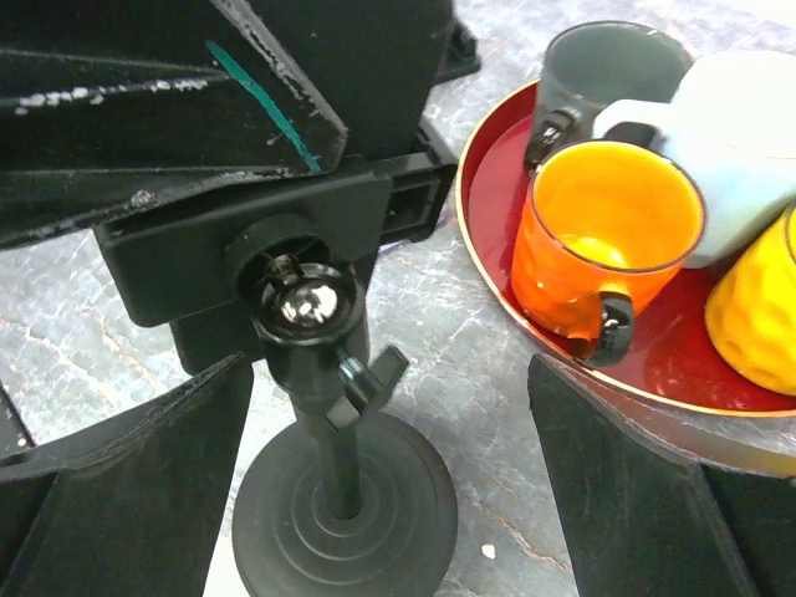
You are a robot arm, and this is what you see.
### If the camera rolled a half turn around its lens axis, which side of the image would the orange cup be on, right or left?
[1] left [2] right
[1]

### If grasping right here misses the orange cup, was the gripper too far to the right or left in the camera view?
[1] left [2] right
[1]

